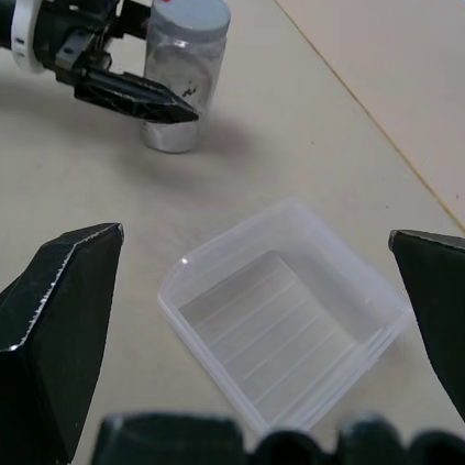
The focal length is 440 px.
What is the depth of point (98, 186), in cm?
29.9
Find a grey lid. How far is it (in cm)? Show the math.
Position in the image: (189, 13)
Edge pixels: (153, 3), (228, 24)
Size in the image = sqrt((228 - 153)^2 + (24 - 3)^2) = 78 px
Real size ≈ 4.7 cm
Distance from the camera = focal length * real size / size in the image = 440 * 4.7 / 78 = 26.5 cm
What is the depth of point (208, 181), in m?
0.325
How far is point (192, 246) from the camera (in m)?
0.286
